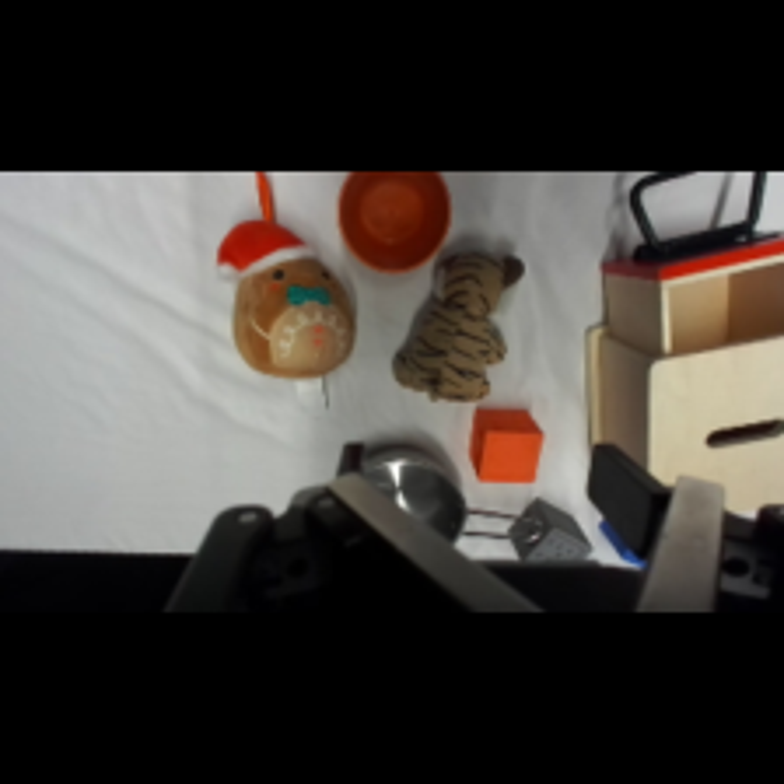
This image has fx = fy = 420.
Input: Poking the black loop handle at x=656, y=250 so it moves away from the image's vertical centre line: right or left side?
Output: Left
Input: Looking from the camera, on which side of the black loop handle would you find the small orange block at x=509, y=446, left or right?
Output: Left
